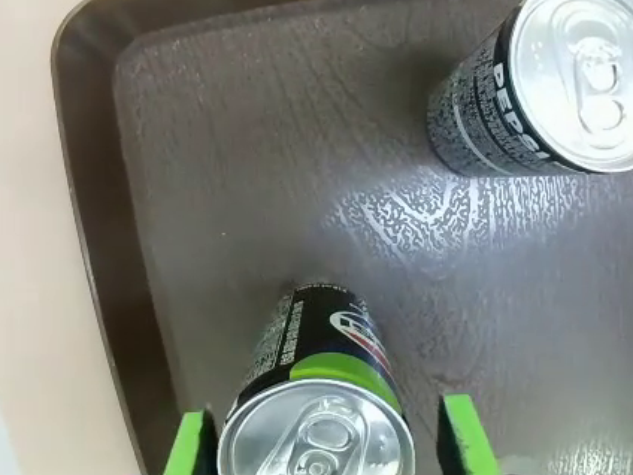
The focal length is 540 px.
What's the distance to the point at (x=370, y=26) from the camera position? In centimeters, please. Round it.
23 cm
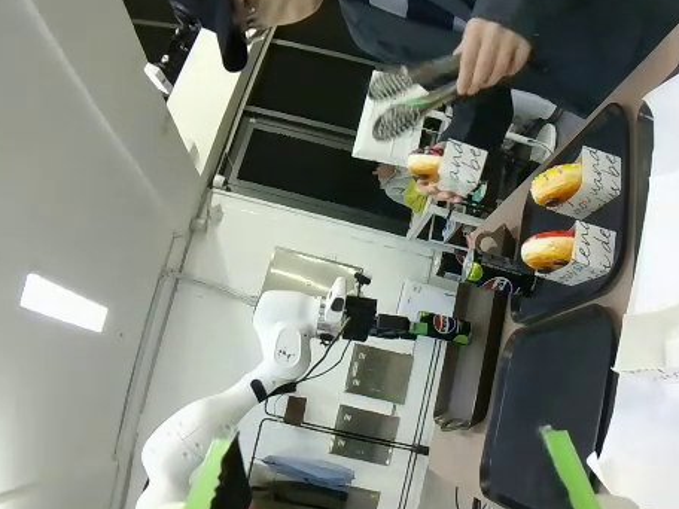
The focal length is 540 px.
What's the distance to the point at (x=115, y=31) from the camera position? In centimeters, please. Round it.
210 cm
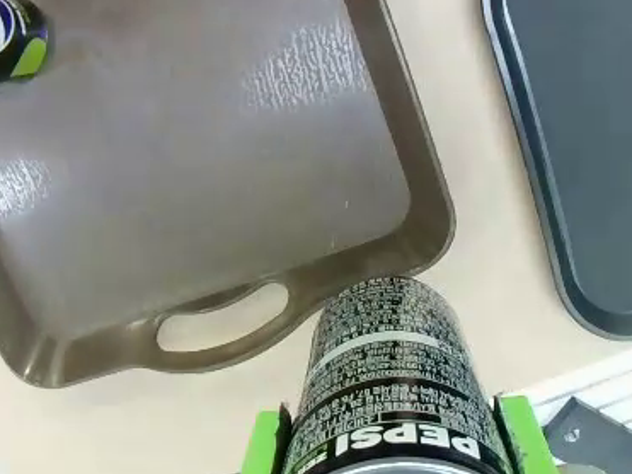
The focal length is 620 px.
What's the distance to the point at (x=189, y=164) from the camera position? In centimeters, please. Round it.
34 cm
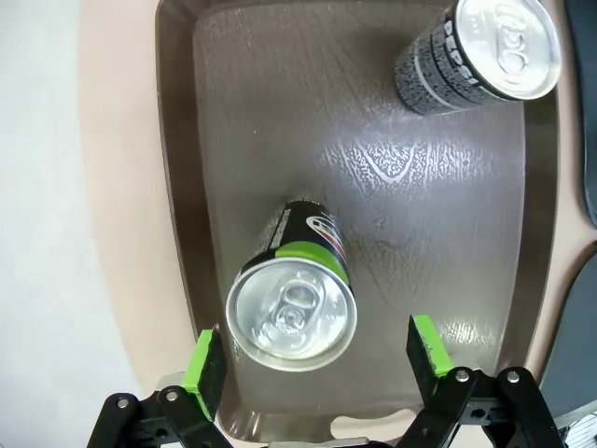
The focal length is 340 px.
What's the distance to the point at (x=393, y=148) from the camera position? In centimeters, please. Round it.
23 cm
